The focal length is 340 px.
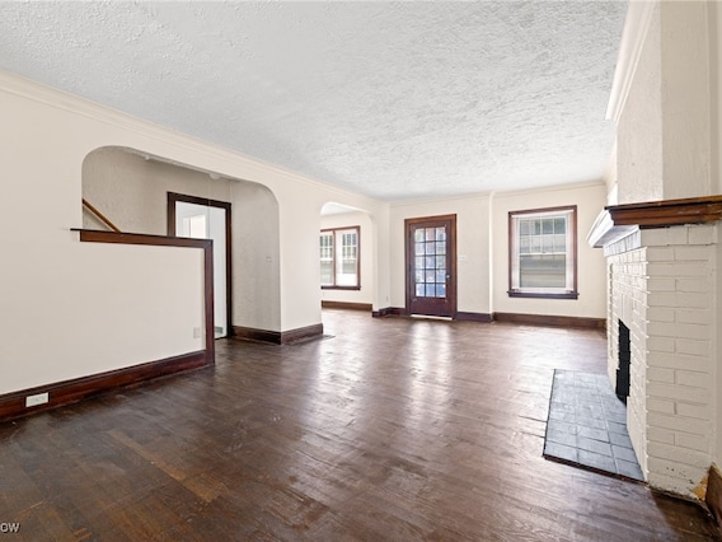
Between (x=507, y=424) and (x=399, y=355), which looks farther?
(x=399, y=355)

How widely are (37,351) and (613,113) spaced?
18.1 feet

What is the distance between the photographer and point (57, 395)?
2804 millimetres

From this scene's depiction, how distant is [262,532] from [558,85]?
12.0ft

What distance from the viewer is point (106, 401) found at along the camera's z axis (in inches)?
115

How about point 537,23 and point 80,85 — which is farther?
point 80,85

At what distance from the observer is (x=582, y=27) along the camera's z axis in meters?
2.16

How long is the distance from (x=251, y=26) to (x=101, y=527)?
9.12 ft

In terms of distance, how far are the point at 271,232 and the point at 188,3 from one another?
11.6ft

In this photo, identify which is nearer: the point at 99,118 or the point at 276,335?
the point at 99,118

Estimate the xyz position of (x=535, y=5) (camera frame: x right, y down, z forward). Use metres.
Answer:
(1.01, -1.53, 1.97)

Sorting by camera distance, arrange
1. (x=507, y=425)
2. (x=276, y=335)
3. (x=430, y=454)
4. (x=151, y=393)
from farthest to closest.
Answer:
(x=276, y=335) → (x=151, y=393) → (x=507, y=425) → (x=430, y=454)

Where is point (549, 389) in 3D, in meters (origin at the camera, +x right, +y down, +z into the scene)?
(1.74, 1.10, 3.16)

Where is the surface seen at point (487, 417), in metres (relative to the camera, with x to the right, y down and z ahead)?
(0.96, 1.12, 2.60)

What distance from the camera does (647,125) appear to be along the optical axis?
1971mm

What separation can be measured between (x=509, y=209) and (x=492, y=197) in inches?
16.0

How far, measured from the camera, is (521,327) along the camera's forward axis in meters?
6.40

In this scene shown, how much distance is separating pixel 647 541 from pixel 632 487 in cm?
42

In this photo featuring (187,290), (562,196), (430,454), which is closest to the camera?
(430,454)

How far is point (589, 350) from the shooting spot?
4605mm

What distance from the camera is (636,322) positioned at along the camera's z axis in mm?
2022

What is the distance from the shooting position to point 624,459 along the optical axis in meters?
2.00

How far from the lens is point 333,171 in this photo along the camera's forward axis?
17.4 feet
